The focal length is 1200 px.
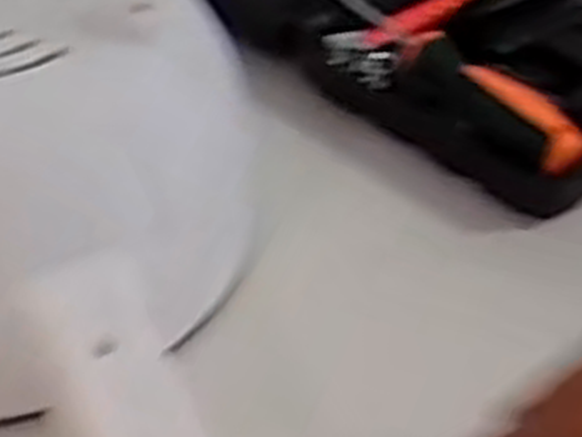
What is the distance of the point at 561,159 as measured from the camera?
0.531 metres

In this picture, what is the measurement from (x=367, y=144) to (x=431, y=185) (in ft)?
0.120

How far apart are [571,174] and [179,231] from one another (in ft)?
0.614

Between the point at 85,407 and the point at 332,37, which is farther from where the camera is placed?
the point at 332,37

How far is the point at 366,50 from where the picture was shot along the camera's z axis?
601mm

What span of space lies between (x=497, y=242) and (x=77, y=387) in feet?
0.690

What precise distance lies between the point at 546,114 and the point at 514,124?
1.5 cm

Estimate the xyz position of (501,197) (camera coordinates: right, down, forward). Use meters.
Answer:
(0.096, -0.010, 0.548)

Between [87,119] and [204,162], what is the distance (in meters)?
0.050

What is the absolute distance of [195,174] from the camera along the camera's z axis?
45.6 centimetres

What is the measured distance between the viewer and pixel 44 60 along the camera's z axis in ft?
1.414

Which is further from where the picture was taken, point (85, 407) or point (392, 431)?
point (392, 431)

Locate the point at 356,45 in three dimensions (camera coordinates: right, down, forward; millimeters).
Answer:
(33, -87, 602)

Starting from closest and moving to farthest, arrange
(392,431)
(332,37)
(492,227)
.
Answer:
(392,431) < (492,227) < (332,37)

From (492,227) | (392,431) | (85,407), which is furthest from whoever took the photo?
(492,227)

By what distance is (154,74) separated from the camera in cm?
44.9

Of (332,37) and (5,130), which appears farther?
(332,37)

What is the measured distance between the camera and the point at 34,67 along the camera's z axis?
0.429m

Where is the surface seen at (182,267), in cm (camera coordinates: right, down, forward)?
(-4.0, 1.8, 44.6)

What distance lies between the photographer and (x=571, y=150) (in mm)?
530

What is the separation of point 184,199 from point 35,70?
0.073m

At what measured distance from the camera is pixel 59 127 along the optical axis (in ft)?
1.404

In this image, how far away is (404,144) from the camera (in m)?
0.569
